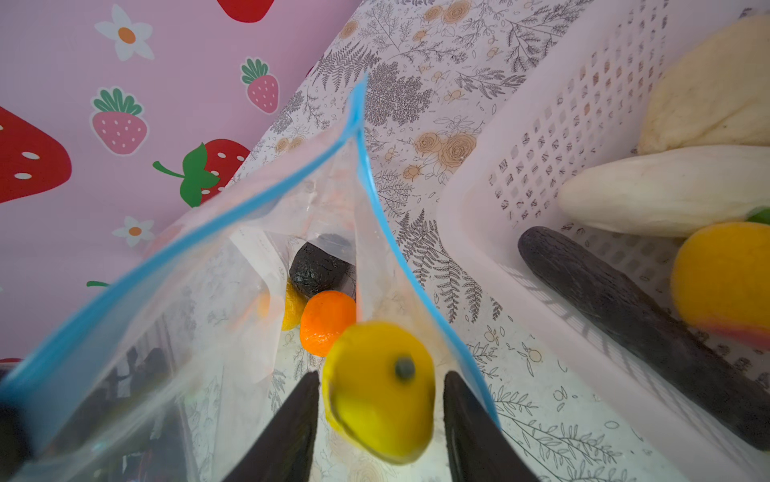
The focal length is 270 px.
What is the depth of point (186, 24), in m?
0.43
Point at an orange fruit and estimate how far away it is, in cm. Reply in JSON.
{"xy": [330, 308], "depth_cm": 26.3}
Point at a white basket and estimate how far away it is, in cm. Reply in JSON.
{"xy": [568, 124], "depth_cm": 18.7}
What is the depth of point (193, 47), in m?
0.45
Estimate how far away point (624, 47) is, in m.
0.18
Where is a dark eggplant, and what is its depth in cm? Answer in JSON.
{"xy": [592, 285], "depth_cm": 17.3}
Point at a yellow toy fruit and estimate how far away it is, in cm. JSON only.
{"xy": [378, 382], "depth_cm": 8.8}
